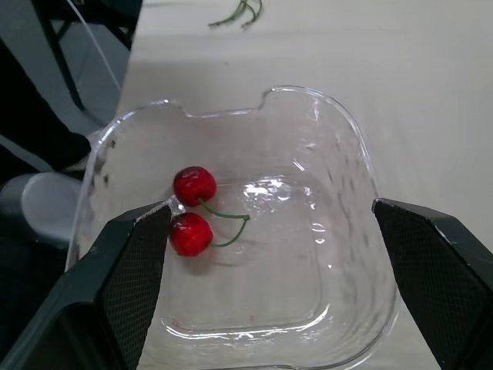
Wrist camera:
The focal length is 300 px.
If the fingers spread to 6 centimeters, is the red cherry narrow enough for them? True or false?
True.
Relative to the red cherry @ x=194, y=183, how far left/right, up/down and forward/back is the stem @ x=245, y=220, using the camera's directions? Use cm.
3.5 centimeters to the right, then 2.7 centimeters down, then 1.2 centimeters forward.
